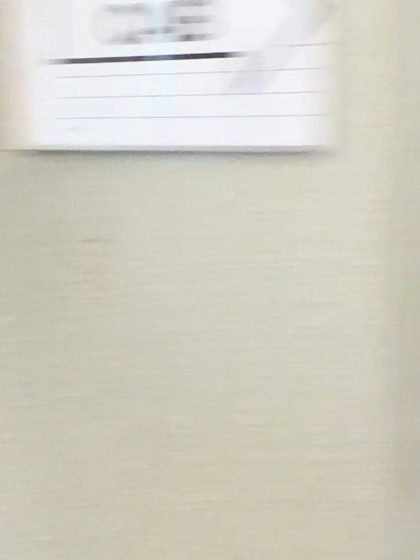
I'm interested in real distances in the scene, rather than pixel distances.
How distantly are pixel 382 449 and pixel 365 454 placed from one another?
14 millimetres

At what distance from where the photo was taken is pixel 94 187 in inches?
24.3

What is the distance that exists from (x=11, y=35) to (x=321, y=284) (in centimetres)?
26

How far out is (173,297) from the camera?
0.62 m

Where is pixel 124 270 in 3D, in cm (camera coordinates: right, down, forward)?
(-6, -1, 62)

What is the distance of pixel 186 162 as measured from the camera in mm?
590

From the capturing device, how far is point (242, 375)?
0.61 m

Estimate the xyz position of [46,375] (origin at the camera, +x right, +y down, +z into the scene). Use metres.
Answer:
(-0.12, 0.07, 0.66)

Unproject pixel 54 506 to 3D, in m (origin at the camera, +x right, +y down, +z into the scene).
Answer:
(-0.12, 0.17, 0.69)

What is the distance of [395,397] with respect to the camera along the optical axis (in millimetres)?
562

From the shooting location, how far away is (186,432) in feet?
2.08

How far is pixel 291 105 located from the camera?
0.55 metres

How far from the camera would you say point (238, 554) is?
0.64 m

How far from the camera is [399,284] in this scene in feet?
1.80
